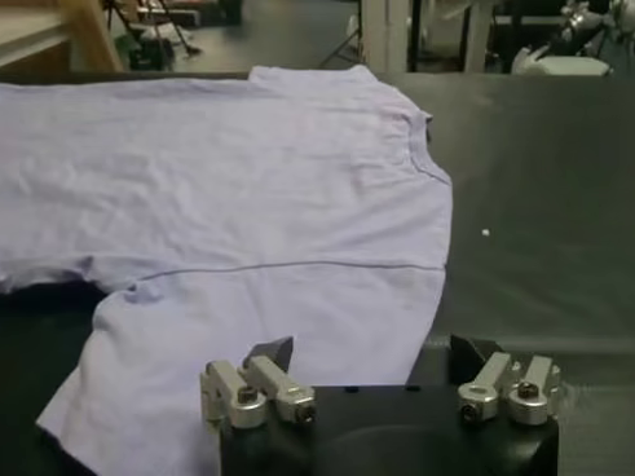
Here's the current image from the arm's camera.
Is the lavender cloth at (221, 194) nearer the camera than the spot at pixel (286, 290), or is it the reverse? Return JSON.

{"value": "spot at pixel (286, 290)"}

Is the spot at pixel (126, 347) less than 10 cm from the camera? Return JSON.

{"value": false}

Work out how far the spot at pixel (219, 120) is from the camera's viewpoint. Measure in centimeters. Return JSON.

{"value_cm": 48.2}

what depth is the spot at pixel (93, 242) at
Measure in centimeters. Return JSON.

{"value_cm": 31.3}

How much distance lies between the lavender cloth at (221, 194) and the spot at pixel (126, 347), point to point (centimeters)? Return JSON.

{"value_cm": 15.1}

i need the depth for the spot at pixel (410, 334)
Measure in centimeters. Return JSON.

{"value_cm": 23.2}

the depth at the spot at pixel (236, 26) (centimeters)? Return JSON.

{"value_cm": 469.1}

